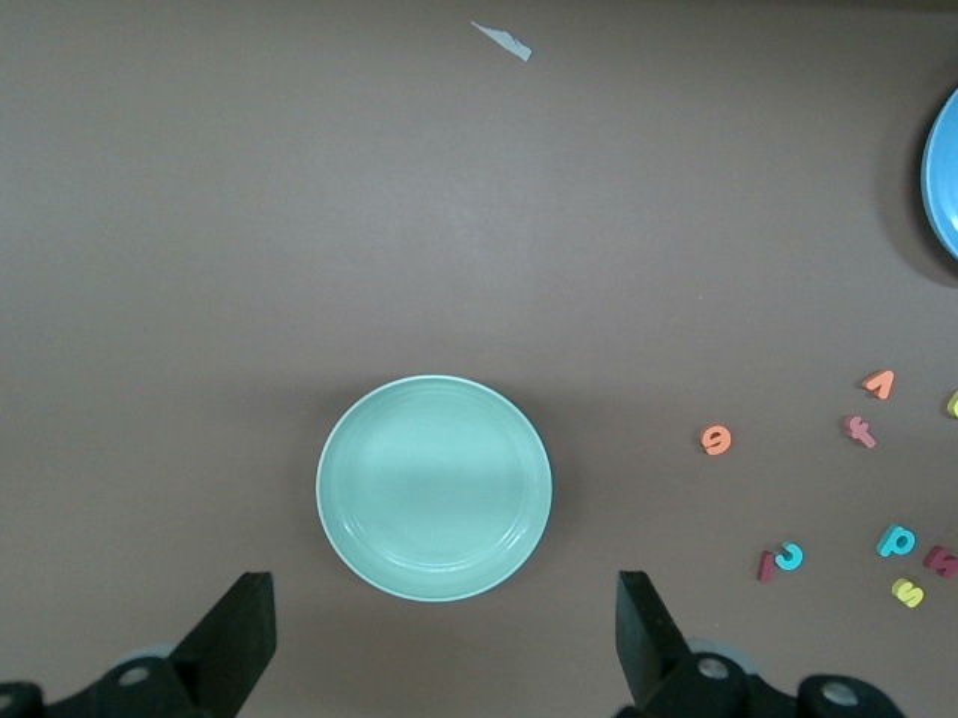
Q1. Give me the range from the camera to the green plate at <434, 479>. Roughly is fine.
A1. approximately 511 millimeters

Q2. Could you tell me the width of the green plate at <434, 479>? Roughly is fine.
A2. approximately 198 millimeters

